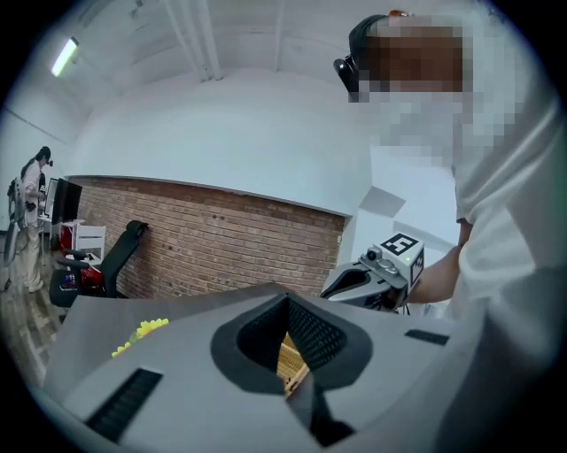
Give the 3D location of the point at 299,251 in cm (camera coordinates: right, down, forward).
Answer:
(13.0, 20.6, 110.0)

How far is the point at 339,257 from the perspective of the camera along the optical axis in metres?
1.112

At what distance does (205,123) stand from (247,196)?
0.810 meters

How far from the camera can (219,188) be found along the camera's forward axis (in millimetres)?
945

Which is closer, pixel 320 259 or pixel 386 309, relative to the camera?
pixel 386 309

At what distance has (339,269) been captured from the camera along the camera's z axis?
23.4 centimetres

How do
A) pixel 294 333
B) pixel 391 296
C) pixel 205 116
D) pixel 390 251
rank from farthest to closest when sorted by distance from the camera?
pixel 205 116, pixel 390 251, pixel 391 296, pixel 294 333

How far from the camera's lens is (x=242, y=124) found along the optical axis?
958 mm

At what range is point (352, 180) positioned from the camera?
40.72 inches

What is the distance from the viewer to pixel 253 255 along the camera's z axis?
1.056 metres

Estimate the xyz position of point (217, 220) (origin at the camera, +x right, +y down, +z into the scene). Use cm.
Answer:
(-54.8, -5.3, 103.1)

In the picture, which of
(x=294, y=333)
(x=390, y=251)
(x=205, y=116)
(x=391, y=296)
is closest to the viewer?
(x=294, y=333)

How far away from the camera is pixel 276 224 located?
3.568 ft

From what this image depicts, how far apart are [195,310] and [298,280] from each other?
2.661ft

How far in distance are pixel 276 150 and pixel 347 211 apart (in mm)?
746

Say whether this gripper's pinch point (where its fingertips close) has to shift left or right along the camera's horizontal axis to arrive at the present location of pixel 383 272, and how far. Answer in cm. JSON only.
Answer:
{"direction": "right", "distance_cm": 15.7}

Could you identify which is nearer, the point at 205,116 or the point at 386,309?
the point at 386,309

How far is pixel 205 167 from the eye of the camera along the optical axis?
91.2 centimetres

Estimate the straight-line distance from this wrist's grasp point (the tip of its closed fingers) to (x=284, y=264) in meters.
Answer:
1.005

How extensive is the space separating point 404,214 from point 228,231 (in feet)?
5.611

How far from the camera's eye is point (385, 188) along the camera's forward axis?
33.16 inches

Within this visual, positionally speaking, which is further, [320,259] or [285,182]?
[320,259]

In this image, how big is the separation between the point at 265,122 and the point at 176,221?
1157 millimetres

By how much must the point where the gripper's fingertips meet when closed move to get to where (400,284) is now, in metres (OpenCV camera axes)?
(0.166, 0.033, 0.045)

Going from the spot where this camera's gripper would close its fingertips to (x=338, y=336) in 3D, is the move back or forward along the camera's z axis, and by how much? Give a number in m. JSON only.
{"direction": "back", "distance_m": 0.055}

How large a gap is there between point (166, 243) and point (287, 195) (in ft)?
3.754

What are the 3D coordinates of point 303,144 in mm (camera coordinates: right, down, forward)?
(159, -687, 1002)
